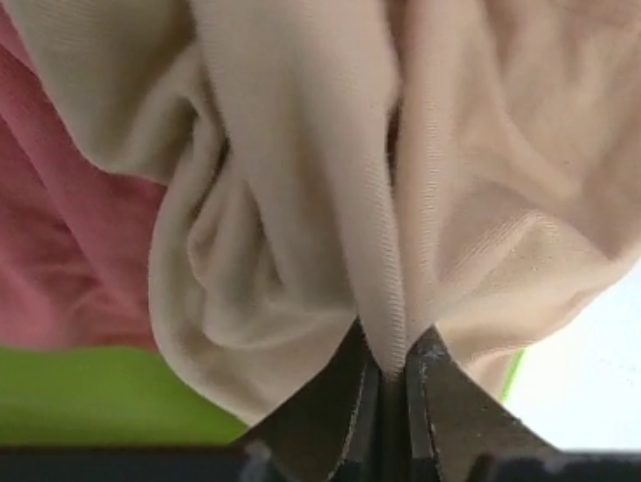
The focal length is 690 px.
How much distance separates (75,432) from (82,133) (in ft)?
0.419

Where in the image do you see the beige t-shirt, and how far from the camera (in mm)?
[537, 147], 151 mm

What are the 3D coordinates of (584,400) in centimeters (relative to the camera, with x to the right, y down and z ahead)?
(10.8, 6.6, 27.2)

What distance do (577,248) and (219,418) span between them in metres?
0.147

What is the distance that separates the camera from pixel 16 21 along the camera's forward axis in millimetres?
131

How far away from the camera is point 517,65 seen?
0.502 ft

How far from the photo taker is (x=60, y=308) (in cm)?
17.6

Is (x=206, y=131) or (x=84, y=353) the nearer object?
(x=206, y=131)

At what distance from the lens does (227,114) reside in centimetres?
13.0

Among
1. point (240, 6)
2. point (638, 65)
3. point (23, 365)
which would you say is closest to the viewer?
point (240, 6)

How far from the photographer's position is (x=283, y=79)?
0.408 feet

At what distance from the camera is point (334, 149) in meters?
0.123

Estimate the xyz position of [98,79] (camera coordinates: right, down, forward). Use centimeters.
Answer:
(-4.3, -3.2, 14.0)

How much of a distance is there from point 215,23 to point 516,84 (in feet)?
0.226

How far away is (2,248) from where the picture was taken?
0.167 m

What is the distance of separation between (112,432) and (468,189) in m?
0.158

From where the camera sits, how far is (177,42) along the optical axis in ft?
0.464

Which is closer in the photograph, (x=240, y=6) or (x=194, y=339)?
(x=240, y=6)
